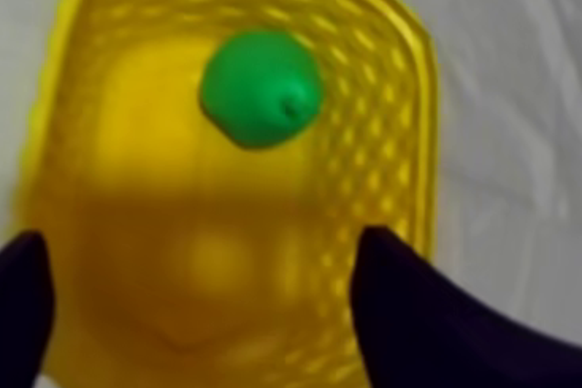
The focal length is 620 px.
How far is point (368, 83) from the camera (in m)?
0.312
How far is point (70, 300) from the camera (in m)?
0.282
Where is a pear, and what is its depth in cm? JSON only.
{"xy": [260, 87], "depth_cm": 30.0}
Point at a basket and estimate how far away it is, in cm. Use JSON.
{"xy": [400, 24], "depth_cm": 28.3}
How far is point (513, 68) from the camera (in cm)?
39.8
